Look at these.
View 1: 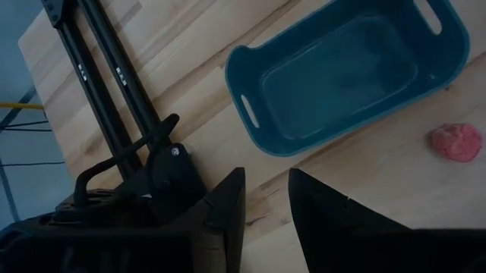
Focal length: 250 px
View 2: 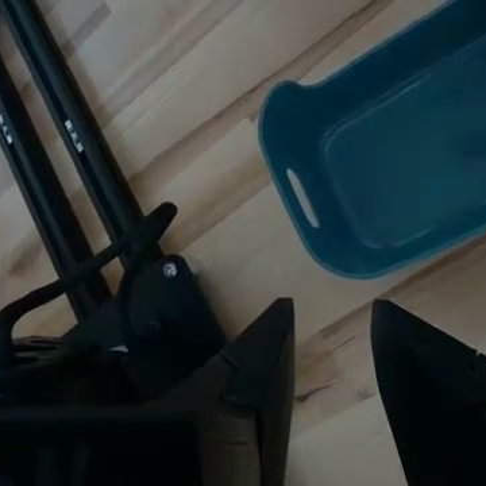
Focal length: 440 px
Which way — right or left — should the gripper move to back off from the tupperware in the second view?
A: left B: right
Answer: A
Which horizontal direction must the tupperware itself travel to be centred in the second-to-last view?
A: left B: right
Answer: A
